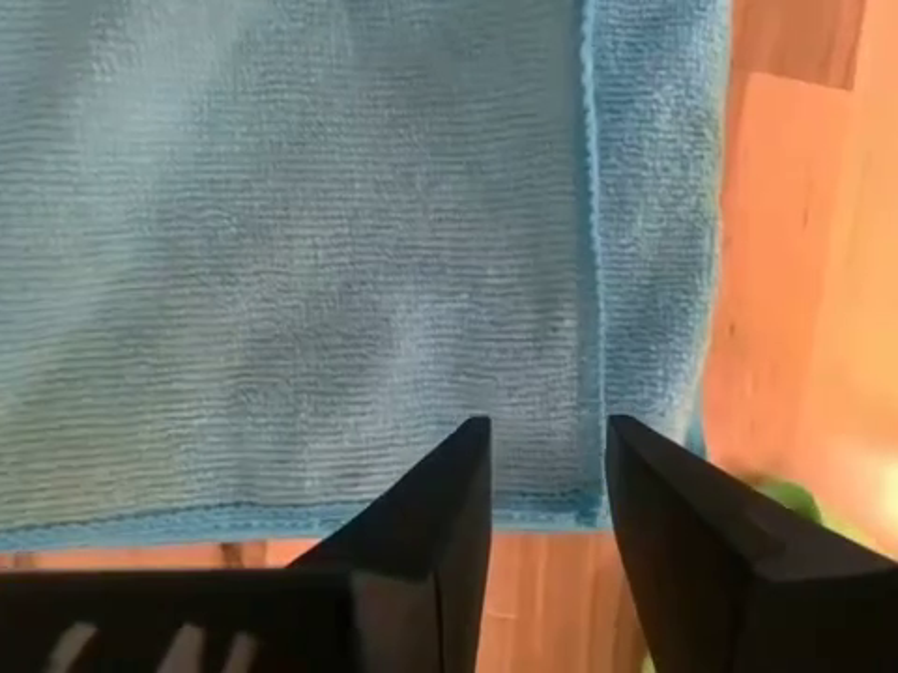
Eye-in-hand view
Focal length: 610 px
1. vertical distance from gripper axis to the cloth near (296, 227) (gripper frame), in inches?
Up: 1.3 in
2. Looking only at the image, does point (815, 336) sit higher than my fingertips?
Yes
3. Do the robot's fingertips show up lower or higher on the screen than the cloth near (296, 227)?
Lower
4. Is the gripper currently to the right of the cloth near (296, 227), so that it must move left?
Yes
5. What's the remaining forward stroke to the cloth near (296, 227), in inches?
1.4 in
